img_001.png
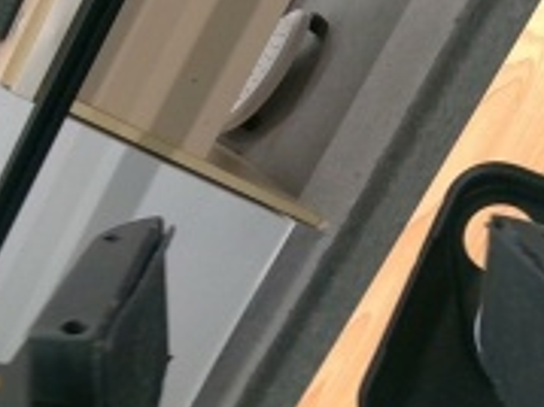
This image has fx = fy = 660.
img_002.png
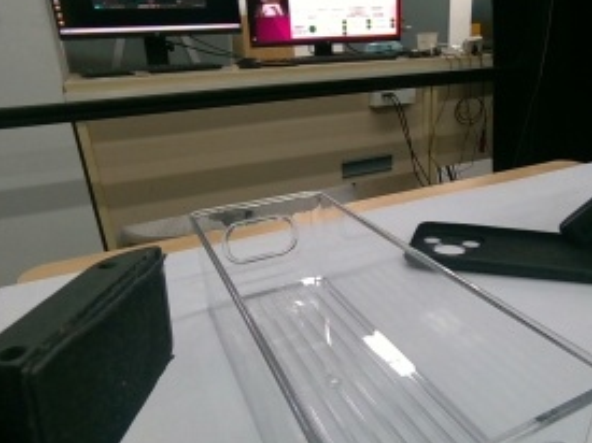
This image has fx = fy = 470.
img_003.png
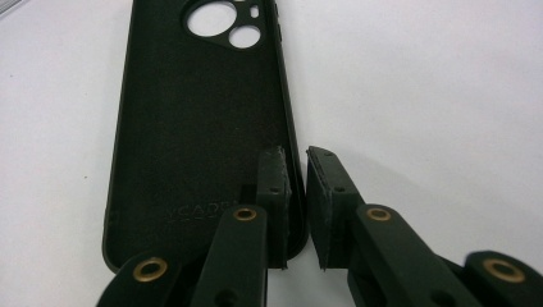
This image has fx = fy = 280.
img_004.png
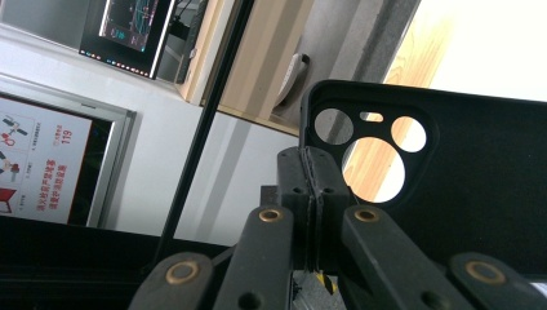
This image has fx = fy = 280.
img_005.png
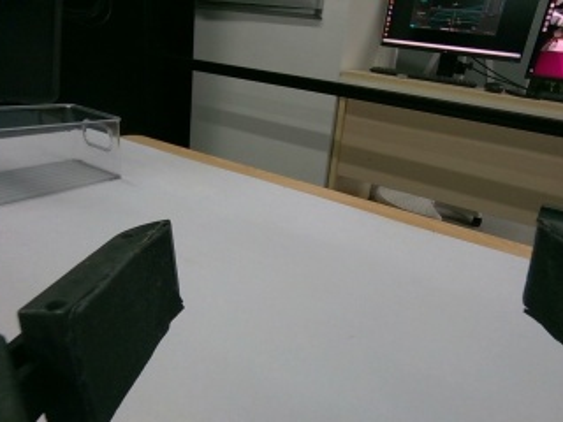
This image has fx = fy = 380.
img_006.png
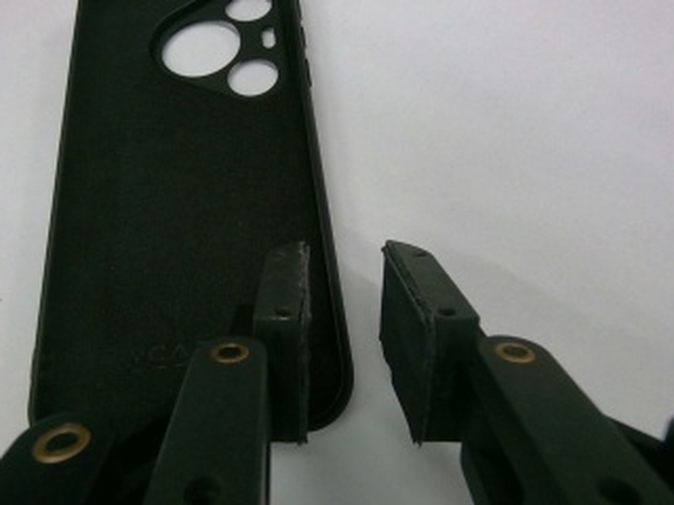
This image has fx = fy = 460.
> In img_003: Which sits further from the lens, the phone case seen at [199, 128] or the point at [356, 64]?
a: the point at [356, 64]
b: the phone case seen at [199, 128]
a: the point at [356, 64]
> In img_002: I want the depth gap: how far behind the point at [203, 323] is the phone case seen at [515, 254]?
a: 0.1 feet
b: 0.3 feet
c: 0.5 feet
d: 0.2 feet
d: 0.2 feet
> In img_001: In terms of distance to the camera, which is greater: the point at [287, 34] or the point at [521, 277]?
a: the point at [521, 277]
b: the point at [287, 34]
b: the point at [287, 34]
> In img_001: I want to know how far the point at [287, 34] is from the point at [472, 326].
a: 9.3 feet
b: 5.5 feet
b: 5.5 feet
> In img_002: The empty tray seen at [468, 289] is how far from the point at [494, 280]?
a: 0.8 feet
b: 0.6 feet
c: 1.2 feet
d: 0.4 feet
b: 0.6 feet
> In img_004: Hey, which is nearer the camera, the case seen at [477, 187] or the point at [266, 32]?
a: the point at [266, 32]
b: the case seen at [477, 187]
b: the case seen at [477, 187]
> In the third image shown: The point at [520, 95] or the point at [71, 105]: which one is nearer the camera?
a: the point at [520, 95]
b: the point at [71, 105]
a: the point at [520, 95]
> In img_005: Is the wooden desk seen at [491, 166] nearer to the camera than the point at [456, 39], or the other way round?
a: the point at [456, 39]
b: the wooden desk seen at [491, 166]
b: the wooden desk seen at [491, 166]
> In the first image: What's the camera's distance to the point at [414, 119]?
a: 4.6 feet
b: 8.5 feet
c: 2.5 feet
a: 4.6 feet
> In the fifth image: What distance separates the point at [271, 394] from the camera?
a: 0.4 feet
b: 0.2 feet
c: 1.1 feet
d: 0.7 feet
d: 0.7 feet
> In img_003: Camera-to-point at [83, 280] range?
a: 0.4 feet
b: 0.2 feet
a: 0.4 feet
